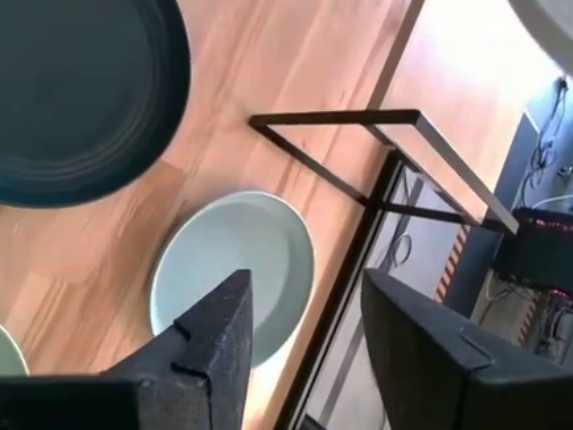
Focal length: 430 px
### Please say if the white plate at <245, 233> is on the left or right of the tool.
left

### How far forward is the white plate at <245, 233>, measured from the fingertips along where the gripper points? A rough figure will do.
295 millimeters

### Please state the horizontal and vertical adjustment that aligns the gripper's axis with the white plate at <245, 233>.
38 millimeters to the left, 112 millimeters down

